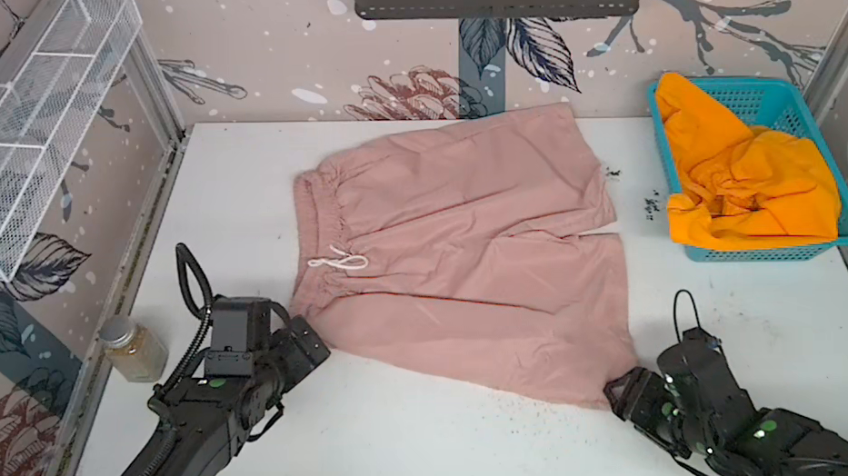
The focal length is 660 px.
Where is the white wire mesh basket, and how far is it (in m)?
(24, 126), 0.802 m
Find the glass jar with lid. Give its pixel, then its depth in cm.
(127, 344), 85.1 cm
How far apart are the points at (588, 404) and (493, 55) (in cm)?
60.4
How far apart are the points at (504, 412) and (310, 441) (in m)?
0.263
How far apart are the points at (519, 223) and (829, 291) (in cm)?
48.2
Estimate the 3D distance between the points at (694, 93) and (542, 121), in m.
0.268
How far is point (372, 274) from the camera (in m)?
1.003
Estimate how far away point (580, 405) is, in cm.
88.7
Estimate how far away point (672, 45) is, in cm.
114.5
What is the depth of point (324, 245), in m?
1.047
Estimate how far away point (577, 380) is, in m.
0.882
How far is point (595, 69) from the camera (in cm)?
119.3
